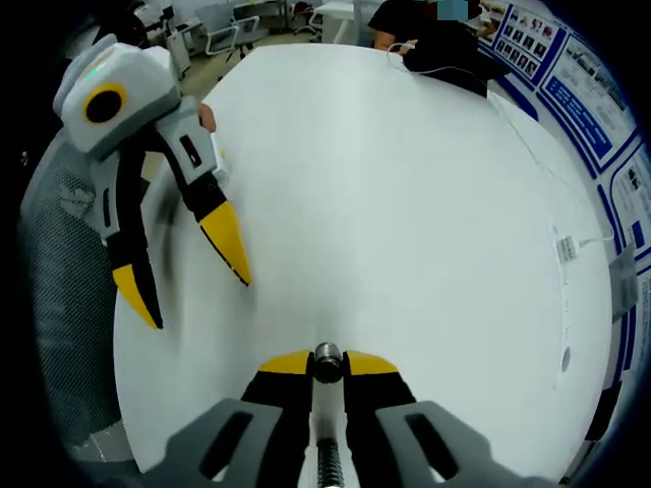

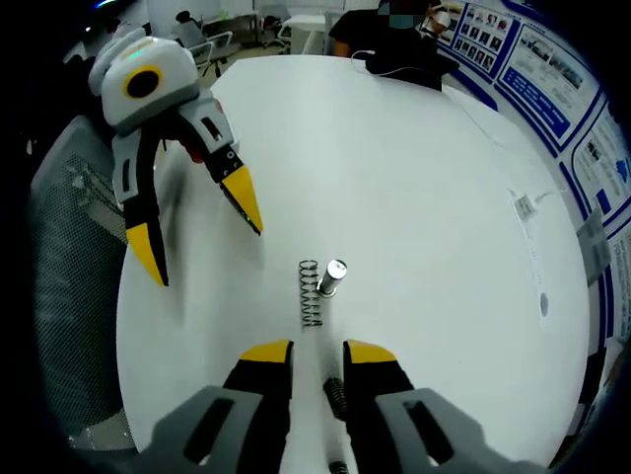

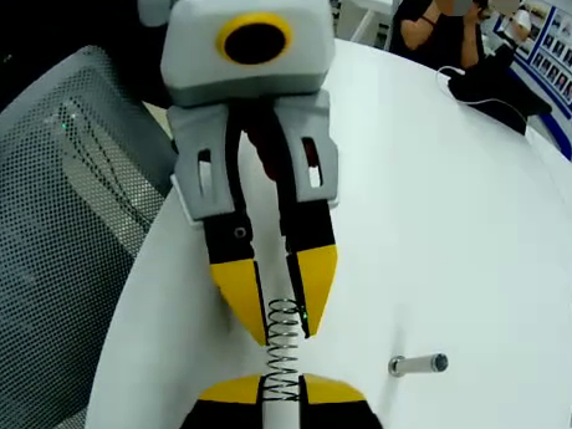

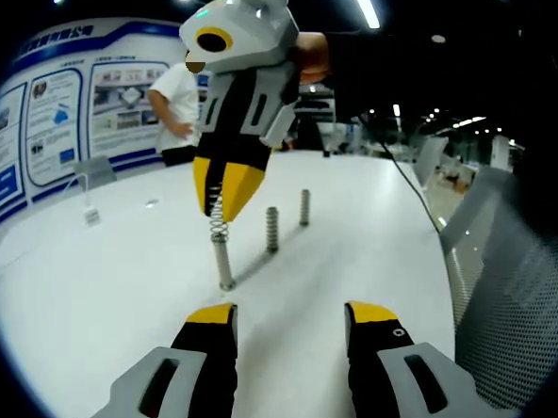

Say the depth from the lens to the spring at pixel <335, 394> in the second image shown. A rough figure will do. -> 0.12 meters
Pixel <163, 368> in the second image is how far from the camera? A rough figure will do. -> 0.12 meters
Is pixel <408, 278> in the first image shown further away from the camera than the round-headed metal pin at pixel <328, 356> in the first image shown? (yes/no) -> yes
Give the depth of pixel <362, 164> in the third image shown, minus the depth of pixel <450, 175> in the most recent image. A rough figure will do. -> -2.88 meters
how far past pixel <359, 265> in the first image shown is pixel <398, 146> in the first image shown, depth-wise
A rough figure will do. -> 0.05 meters
